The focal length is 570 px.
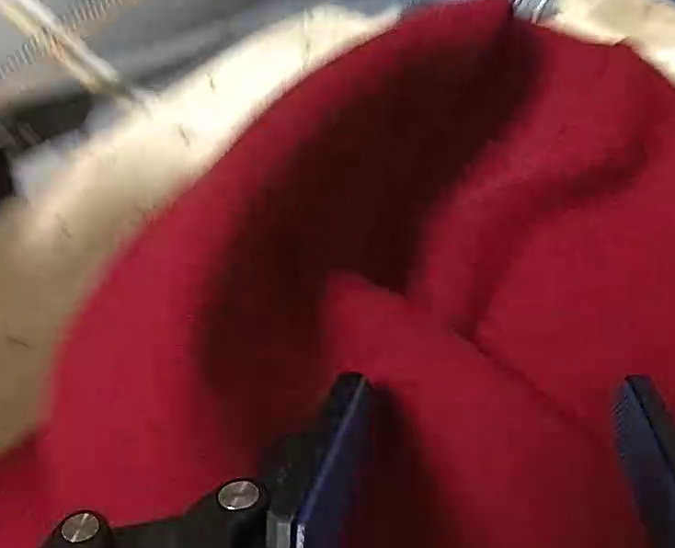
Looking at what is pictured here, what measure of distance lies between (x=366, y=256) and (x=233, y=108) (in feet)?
0.477

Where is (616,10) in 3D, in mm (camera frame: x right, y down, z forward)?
(117, -116, 205)

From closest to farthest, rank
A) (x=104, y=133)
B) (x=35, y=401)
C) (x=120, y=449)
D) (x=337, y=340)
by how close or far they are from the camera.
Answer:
(x=120, y=449) < (x=337, y=340) < (x=35, y=401) < (x=104, y=133)

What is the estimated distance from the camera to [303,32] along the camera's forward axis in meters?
0.307

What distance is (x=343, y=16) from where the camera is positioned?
0.328 m

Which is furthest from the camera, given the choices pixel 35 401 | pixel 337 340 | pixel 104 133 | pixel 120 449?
pixel 104 133

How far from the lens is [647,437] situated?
8.4cm

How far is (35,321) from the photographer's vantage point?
209 mm

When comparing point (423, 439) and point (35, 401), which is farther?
point (35, 401)

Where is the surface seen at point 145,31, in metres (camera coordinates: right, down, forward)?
(-0.126, -0.142, 0.313)

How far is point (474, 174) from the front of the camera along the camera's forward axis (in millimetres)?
156

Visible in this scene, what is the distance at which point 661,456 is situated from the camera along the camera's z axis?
0.076 m

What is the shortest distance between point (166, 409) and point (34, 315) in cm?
13.9

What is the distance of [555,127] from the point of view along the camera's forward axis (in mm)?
157

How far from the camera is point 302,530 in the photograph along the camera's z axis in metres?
0.074

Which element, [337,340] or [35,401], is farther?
[35,401]

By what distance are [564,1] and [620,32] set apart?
0.110 ft

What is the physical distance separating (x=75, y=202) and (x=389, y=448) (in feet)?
0.652

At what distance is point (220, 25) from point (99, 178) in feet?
0.454

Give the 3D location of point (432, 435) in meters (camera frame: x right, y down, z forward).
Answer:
(0.019, 0.034, 0.115)

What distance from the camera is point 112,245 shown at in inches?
8.61

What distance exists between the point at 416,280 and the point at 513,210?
0.111ft
